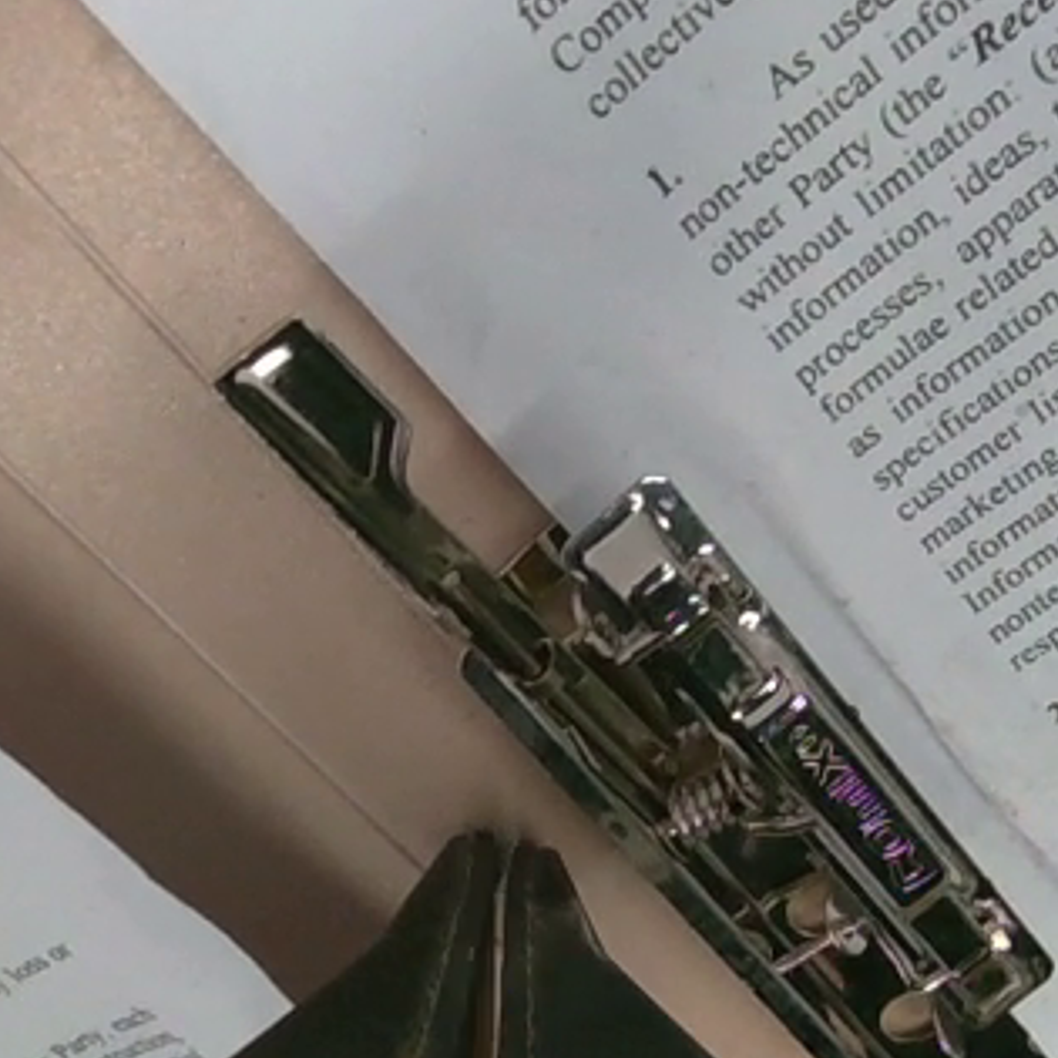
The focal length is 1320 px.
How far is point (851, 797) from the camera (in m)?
0.13
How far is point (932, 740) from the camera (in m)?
0.14
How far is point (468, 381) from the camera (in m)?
0.12
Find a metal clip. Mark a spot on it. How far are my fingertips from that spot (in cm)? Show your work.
Where the fingertips would meet: at (513, 874), depth ≈ 14.9 cm
Metal clip: at (633, 656), depth ≈ 13.1 cm
Forward = object depth − fingertip depth = 13.1 − 14.9 = -1.8 cm
Right of the fingertips ≈ 1.3 cm
Down from the fingertips ≈ -2.4 cm
Straight-line distance = √(forward² + right² + down²) = √((-1.8)² + 1.3² + (-2.4)²) = 3.3 cm
